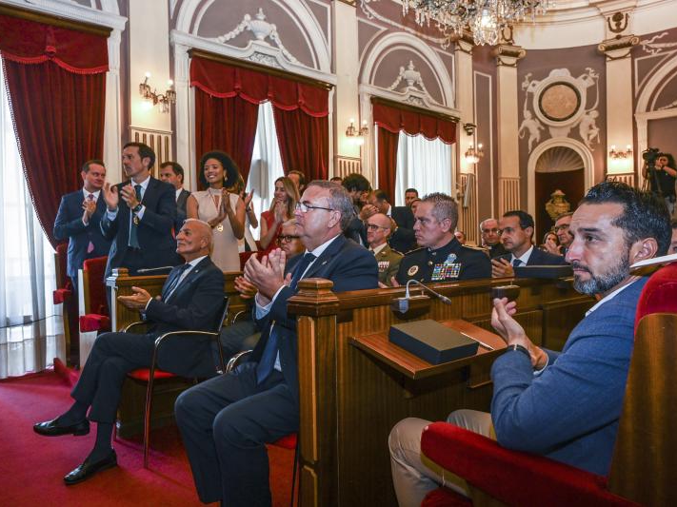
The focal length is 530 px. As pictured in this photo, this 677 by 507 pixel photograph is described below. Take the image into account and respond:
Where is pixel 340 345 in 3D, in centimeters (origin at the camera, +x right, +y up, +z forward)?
(1, -31, 181)

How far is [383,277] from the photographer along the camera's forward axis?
13.4 feet

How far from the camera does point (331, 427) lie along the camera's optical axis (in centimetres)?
179

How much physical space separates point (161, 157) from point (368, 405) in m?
4.41

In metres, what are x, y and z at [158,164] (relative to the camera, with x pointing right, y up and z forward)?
(-1.88, 0.93, 5.50)

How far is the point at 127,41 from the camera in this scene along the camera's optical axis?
17.5ft

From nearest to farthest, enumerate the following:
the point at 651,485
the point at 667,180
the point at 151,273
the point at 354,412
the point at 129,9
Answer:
1. the point at 651,485
2. the point at 354,412
3. the point at 151,273
4. the point at 129,9
5. the point at 667,180

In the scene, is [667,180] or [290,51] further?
[667,180]

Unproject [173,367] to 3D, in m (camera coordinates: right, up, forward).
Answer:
(-0.87, -0.60, 2.78)

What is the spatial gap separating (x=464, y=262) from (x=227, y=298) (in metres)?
1.38

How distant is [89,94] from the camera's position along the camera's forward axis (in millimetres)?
5042

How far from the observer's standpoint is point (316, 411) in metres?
1.75

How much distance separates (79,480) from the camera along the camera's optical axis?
8.18 ft

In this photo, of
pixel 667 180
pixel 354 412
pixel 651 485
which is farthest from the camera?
pixel 667 180

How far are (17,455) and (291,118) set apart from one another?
196 inches

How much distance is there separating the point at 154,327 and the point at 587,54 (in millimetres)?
9792

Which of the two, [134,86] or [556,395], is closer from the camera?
[556,395]

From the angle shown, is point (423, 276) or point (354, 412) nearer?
point (354, 412)

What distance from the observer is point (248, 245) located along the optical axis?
5.48 metres

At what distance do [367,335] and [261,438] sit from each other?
0.54 m

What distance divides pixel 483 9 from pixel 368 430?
6102 millimetres

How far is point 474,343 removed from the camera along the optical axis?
179cm

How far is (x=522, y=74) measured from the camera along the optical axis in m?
10.2
